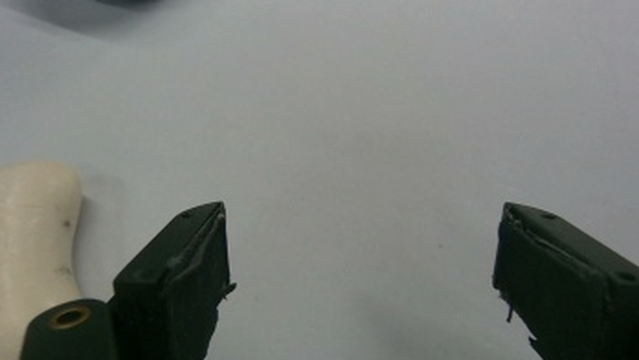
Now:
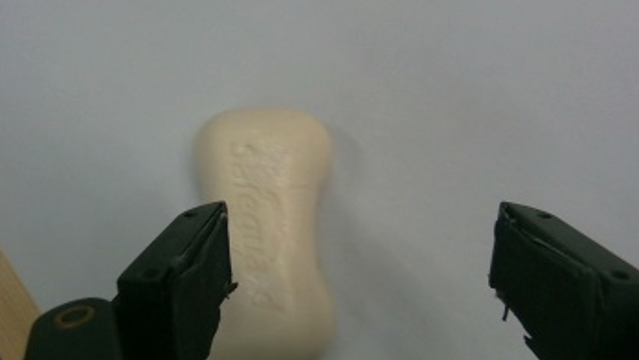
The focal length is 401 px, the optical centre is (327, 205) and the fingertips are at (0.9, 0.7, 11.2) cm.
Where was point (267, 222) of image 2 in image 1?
out of view
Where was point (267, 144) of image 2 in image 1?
out of view
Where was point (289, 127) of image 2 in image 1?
[23, 167]
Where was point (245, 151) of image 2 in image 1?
out of view
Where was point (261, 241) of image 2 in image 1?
out of view
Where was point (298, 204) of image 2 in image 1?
[25, 220]
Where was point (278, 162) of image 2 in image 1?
[3, 192]
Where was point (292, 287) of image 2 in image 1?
[13, 285]
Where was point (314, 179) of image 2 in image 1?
[49, 199]
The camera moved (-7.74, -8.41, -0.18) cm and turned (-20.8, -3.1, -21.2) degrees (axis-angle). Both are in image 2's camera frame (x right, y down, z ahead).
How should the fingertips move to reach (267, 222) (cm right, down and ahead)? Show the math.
Same point in image 1: out of view, so can't triangulate
Depth by eye ≈ 13.3 cm
Right of the camera = (x - centre x) * depth / focal length = (267 - 327) * 13.3 / 401 = -2.0 cm
Down from the camera = (y - centre y) * depth / focal length = (222 - 205) * 13.3 / 401 = 0.6 cm
From the fingertips = (right, down, depth) - fingertips = (-2.0, 0.6, 13.3) - (0.9, 0.7, 11.2) = (-2.9, -0.1, 2.1) cm
Between the fingers? no
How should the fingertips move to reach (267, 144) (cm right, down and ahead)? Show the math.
Same point in image 1: out of view, so can't triangulate
Depth by eye ≈ 14.0 cm
Right of the camera = (x - centre x) * depth / focal length = (267 - 327) * 14.0 / 401 = -2.1 cm
Down from the camera = (y - centre y) * depth / focal length = (144 - 205) * 14.0 / 401 = -2.1 cm
From the fingertips = (right, down, depth) - fingertips = (-2.1, -2.1, 14.0) - (0.9, 0.7, 11.2) = (-3.0, -2.8, 2.8) cm
Between the fingers? no
